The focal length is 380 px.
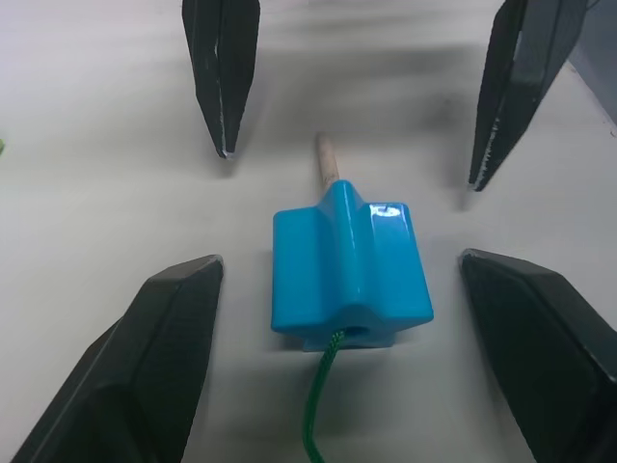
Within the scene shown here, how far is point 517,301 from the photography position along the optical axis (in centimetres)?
7.4

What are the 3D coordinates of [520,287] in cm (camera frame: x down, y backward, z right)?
(1.1, -7.3, 4.1)

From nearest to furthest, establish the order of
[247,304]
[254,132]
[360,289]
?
[360,289] < [247,304] < [254,132]

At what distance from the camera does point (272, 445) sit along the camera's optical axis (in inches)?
3.16

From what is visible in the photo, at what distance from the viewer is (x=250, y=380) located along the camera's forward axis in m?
0.088

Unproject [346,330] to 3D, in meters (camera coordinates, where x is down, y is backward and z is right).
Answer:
(0.021, -0.080, 0.008)

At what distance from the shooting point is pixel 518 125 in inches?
3.69

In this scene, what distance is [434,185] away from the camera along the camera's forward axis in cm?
11.6

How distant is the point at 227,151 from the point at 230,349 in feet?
0.184

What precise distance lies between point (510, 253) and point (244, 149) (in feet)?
0.288

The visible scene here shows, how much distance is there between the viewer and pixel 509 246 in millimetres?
104

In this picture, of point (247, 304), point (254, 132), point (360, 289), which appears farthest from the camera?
point (254, 132)

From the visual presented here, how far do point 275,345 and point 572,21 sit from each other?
0.105 meters

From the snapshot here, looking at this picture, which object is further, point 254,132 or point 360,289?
point 254,132

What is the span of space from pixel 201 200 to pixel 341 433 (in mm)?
77

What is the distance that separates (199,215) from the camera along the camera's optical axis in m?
0.116

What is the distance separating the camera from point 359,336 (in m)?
0.080

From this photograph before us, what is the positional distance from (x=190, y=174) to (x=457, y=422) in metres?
0.103

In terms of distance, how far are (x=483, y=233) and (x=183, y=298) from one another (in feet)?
0.266

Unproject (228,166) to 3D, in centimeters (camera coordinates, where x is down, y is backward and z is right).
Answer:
(-2.1, -12.6, -2.7)

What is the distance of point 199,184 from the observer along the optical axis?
123 millimetres

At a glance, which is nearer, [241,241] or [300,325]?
[300,325]
